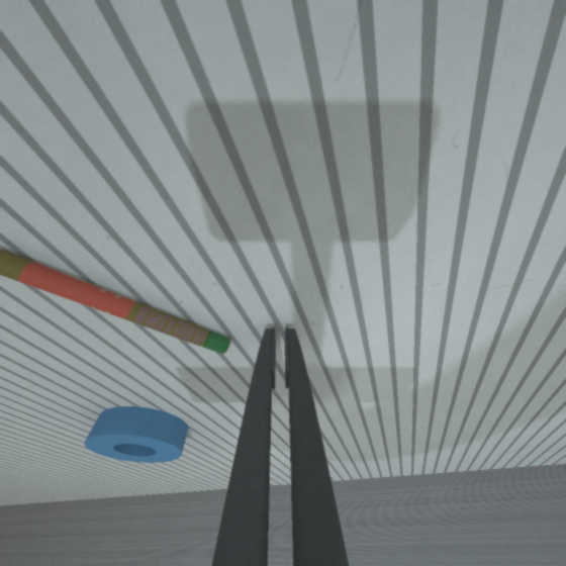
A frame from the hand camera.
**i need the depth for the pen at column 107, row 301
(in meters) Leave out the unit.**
0.100

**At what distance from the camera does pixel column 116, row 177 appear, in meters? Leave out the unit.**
0.075

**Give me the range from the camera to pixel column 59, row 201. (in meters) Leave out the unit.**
0.080

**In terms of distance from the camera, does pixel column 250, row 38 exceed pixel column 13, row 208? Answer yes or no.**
No

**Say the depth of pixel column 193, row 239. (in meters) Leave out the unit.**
0.089

